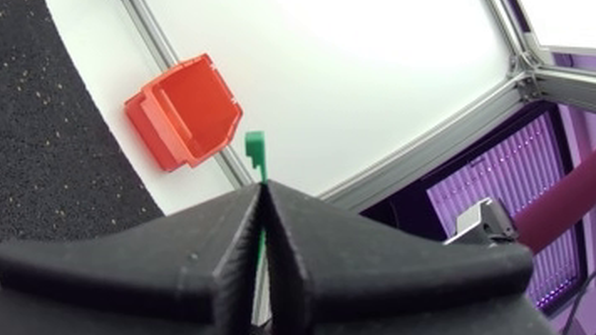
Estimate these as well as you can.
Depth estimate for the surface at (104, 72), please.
53.9 cm
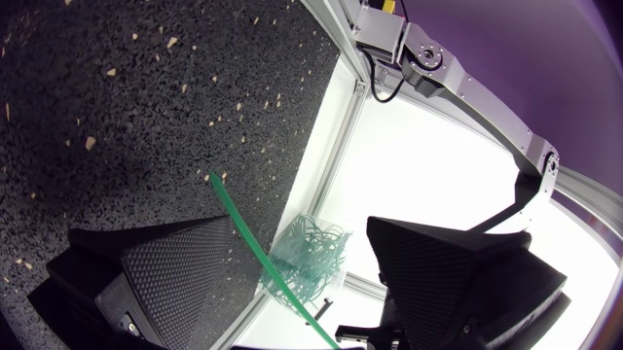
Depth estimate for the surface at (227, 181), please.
18.0 cm
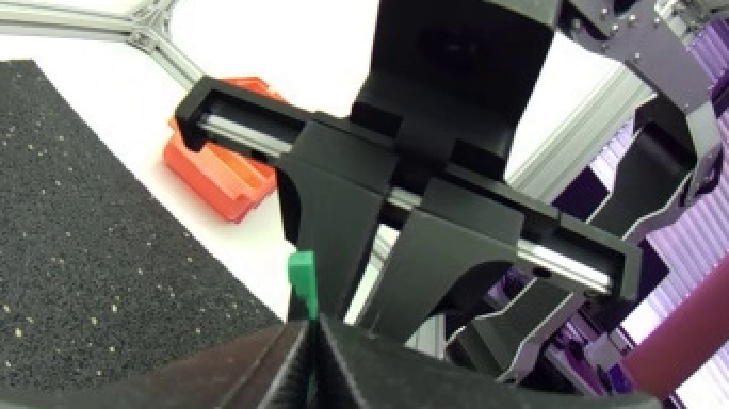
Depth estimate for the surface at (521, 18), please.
9.9 cm
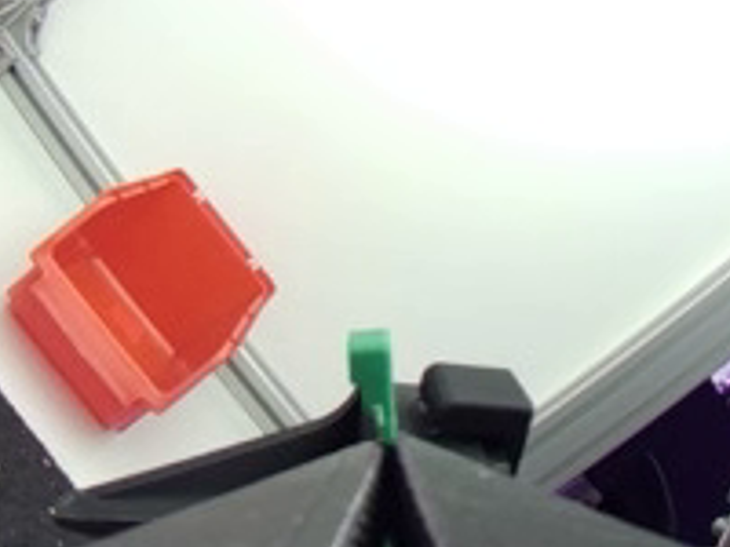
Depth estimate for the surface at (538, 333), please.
85.5 cm
